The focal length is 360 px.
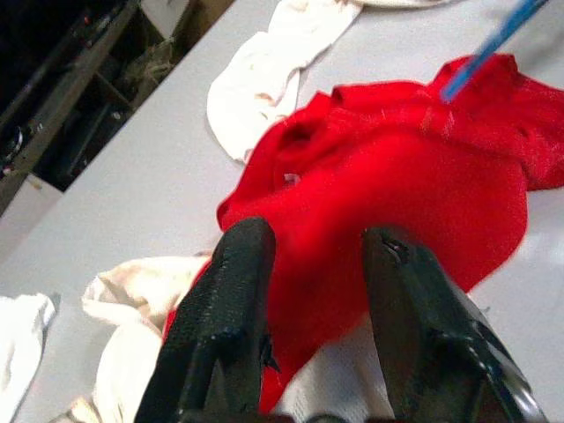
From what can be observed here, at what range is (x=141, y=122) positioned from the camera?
0.632 m

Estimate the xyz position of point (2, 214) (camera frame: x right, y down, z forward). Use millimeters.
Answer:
(-832, 9, 1049)

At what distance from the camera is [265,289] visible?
73 millimetres

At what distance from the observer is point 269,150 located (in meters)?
0.251

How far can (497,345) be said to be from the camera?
0.197 ft

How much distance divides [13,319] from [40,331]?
2.18 inches

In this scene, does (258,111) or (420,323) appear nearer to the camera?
(420,323)

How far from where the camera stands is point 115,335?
24.9 cm

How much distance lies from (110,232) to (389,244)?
18.84 inches

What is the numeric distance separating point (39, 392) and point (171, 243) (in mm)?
200

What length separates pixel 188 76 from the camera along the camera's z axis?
64.2 cm

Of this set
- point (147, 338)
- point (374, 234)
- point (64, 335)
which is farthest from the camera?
point (64, 335)

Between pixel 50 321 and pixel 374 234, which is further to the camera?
pixel 50 321

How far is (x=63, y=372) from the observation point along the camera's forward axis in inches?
14.70

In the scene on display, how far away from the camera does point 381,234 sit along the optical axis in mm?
86

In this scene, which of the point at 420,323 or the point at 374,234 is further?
the point at 374,234

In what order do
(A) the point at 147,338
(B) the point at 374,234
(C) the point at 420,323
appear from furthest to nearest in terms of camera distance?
(A) the point at 147,338, (B) the point at 374,234, (C) the point at 420,323

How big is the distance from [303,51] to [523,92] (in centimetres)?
28.8

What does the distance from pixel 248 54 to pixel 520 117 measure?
1.290 feet

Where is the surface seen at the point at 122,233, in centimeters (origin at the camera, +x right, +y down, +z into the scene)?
(-21.2, 2.9, 46.7)

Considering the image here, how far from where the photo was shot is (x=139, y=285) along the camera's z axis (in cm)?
33.2

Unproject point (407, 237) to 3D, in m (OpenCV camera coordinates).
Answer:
(0.028, 0.006, 0.083)

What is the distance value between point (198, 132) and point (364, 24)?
266 millimetres
